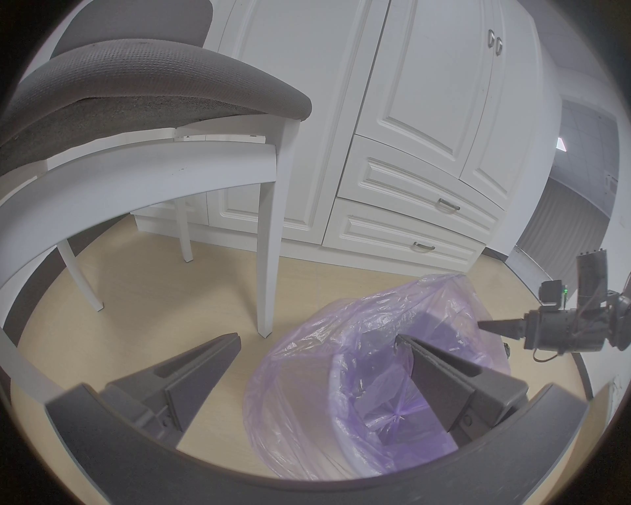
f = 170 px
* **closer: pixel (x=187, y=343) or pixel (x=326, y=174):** pixel (x=187, y=343)
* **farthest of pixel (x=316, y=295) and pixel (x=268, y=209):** pixel (x=316, y=295)
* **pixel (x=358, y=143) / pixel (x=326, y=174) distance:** 123 mm
